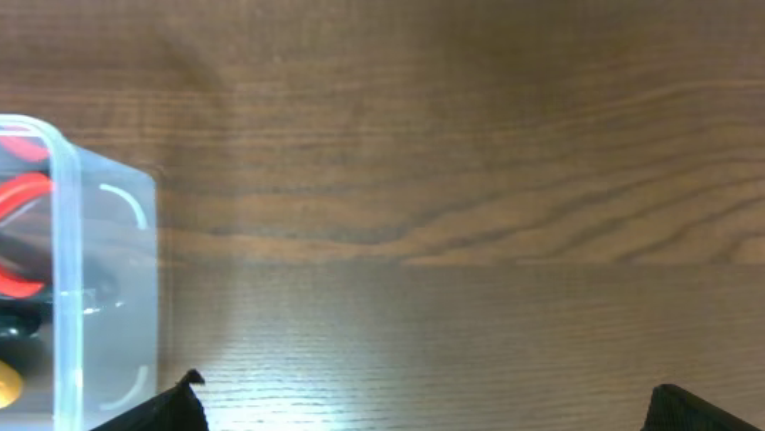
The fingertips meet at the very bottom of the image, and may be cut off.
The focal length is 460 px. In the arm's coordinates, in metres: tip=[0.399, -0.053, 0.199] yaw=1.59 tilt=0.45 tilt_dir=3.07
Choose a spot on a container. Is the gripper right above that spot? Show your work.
Container: at (81, 353)
Spot straight below the gripper: (409, 312)
Gap right in the image ≈ -0.150 m
Gap up in the image ≈ -0.009 m
Image right, in the arm's axes = (cos(yaw), sin(yaw)) = (cos(1.59), sin(1.59)) = (-0.019, 1.000)
Image up, in the arm's axes = (-sin(yaw), cos(yaw)) = (-1.000, -0.019)
Move = gap right * image right + gap up * image up = -0.150 * (-0.019, 1.000) + (-0.009) * (-1.000, -0.019) = (0.012, -0.150) m
Target = tip + move = (0.399, -0.053) + (0.012, -0.150) = (0.411, -0.203) m
Distance to move = sqrt(0.012^2 + (-0.150)^2) = 0.150 m
Lined up (within 0.02 m)? 0.150 >= 0.02, so no
